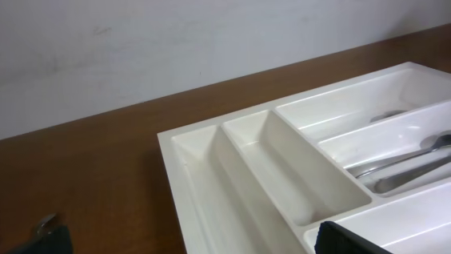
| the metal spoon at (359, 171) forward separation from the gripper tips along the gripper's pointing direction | 200 mm |
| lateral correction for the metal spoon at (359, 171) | Right |
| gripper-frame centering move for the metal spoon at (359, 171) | 201 mm to the right, 96 mm down |
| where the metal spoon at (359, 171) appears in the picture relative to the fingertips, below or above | Above |
